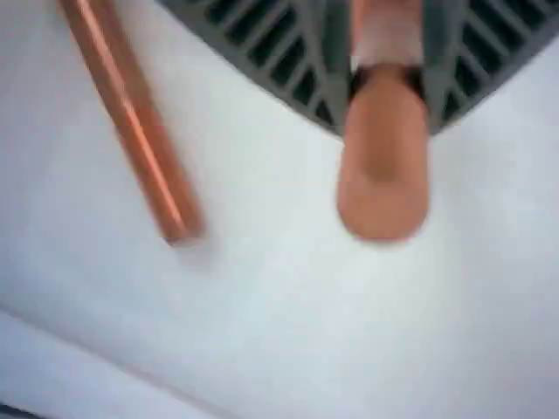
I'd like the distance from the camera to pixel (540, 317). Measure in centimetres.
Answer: About 18.9 centimetres.
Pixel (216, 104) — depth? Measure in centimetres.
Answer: 16.4 centimetres.
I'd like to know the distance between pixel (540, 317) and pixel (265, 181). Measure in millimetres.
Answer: 147 millimetres or so.
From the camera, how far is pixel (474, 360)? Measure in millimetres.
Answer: It's 195 millimetres away.
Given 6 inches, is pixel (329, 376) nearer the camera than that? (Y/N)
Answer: N
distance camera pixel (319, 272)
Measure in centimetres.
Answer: About 18.3 centimetres.
